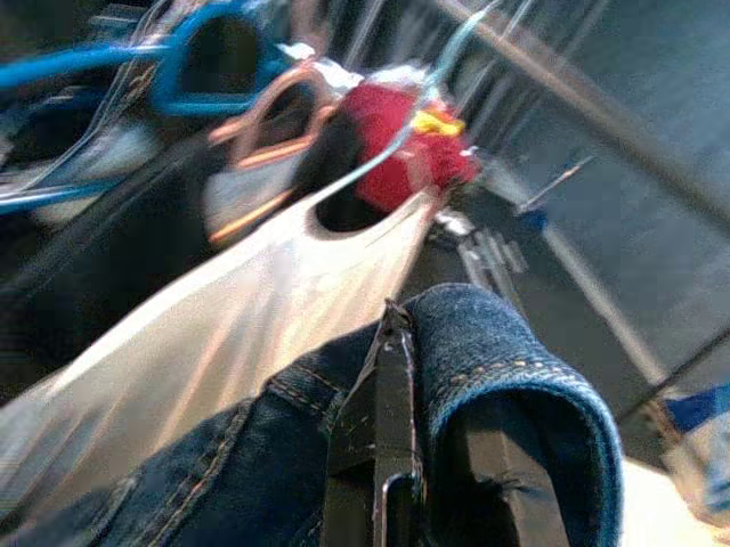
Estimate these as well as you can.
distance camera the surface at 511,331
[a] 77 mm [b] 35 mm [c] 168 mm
[a]
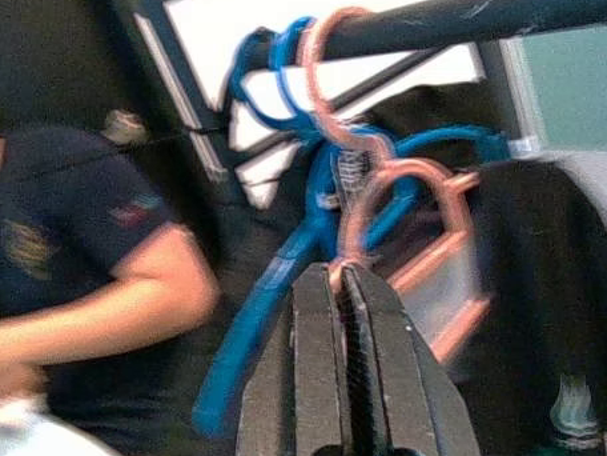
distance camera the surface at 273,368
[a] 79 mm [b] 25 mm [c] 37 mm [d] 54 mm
[a]
